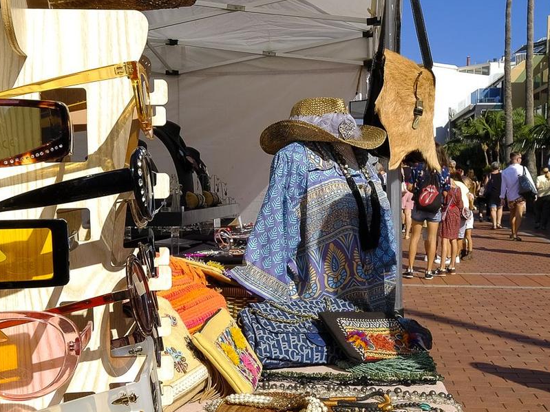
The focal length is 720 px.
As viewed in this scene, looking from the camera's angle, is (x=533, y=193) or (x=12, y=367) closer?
(x=12, y=367)

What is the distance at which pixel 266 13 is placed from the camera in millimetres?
8235

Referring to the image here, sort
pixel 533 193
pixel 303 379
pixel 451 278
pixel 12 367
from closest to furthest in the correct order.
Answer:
pixel 12 367
pixel 303 379
pixel 451 278
pixel 533 193

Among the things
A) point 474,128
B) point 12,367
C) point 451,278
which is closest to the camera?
point 12,367

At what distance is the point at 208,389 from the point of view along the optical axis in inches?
162

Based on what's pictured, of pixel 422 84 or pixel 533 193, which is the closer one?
pixel 422 84

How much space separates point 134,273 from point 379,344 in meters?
3.63

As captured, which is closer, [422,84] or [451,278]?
[422,84]

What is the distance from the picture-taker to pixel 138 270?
56.7 inches

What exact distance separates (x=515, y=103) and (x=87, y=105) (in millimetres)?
52798

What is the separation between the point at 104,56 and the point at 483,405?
415 centimetres

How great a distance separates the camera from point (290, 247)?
4.98 metres

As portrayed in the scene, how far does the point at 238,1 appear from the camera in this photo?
25.5 feet

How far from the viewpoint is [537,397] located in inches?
194

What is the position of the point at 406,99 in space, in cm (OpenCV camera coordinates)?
(85, -70, 476)

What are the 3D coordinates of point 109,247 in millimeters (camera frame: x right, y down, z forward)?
(-321, 80, 1374)

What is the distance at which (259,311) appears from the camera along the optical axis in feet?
15.8

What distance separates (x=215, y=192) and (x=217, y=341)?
6378mm

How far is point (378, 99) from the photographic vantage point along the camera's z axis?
468 centimetres

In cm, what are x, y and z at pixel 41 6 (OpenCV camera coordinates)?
(-59, -50, 178)

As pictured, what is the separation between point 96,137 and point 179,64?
9388 millimetres

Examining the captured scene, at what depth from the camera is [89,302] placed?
4.20 feet

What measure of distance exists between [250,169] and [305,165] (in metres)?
6.19
